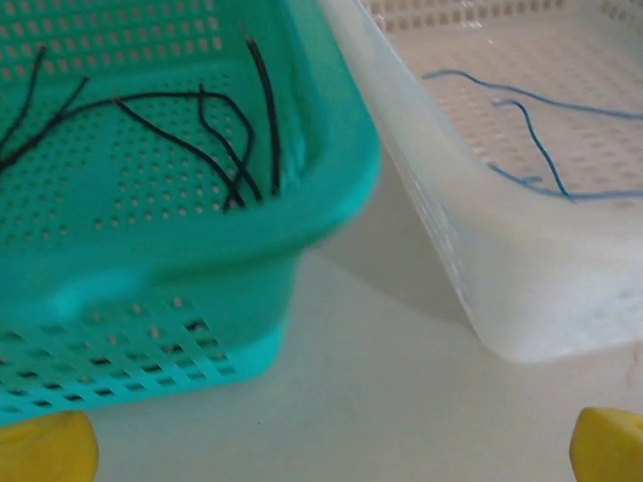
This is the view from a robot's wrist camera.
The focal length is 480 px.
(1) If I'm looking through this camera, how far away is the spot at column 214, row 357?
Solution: Around 14.8 centimeters
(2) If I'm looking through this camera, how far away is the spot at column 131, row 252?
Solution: Around 8.4 centimeters
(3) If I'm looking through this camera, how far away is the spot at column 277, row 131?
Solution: Around 17.7 centimeters
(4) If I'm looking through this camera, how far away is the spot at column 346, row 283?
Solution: Around 21.1 centimeters
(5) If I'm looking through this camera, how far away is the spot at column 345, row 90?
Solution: Around 12.2 centimeters
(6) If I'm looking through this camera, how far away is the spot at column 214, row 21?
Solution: Around 36.1 centimeters
